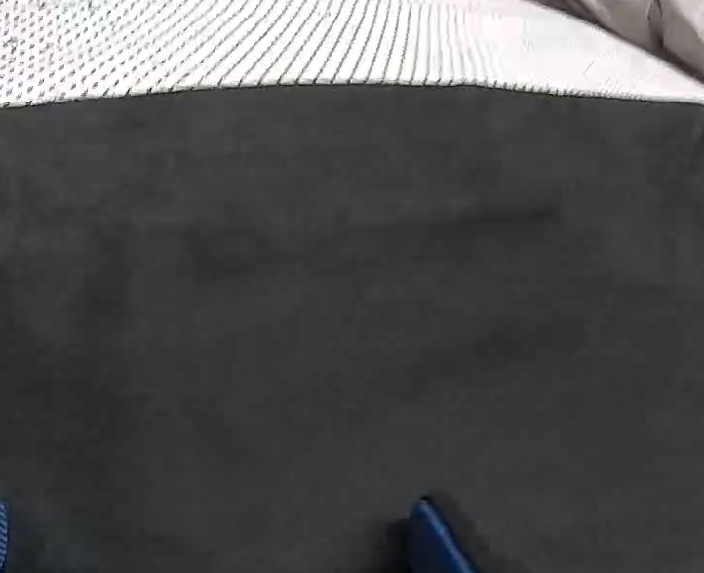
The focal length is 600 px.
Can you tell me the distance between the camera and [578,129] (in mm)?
320

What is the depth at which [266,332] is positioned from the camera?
16.9cm

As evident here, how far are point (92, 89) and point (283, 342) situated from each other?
168 millimetres

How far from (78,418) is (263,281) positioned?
0.217ft

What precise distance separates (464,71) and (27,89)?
0.264 metres

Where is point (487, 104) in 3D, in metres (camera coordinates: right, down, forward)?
(0.074, -0.095, 0.304)

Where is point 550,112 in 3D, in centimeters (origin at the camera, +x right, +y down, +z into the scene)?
(11.7, -9.9, 32.4)

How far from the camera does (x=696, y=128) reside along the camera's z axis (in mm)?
398

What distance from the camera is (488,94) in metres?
0.314

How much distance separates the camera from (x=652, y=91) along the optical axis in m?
0.533

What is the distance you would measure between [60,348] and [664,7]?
0.731 m

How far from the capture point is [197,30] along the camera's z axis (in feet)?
1.056

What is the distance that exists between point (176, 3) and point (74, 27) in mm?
78

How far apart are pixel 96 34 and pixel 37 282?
207 mm

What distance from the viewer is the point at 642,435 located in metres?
0.172

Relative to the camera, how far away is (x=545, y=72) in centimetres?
43.7

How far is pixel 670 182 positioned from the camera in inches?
12.49

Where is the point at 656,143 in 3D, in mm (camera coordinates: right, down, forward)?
(204, -95, 352)
